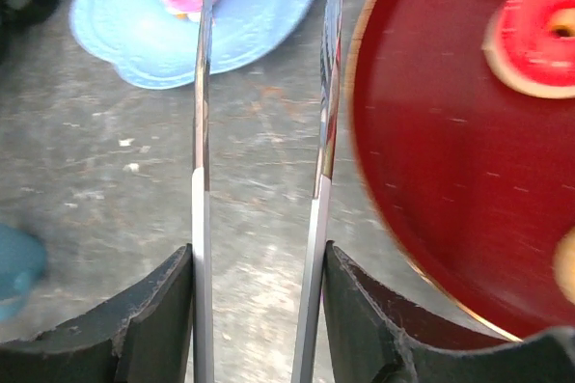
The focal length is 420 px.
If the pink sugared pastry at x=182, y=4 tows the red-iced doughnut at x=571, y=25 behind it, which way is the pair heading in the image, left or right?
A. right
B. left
B
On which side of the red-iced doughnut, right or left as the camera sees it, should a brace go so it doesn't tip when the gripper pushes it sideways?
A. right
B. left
A
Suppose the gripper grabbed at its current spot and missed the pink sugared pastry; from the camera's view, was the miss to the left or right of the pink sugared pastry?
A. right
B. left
A
